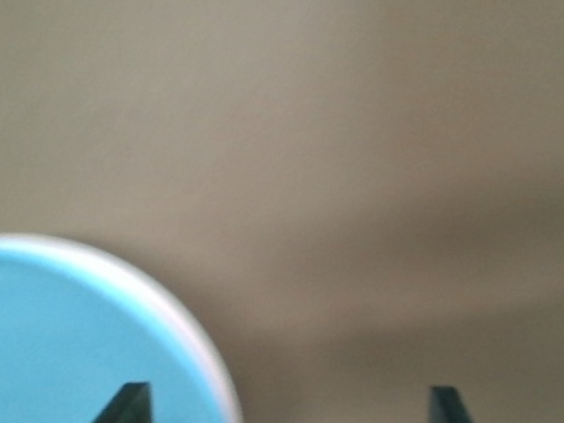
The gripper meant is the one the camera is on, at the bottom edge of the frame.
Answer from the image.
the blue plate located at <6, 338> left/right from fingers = left: 141 millimeters
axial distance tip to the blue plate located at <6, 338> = 94 millimeters
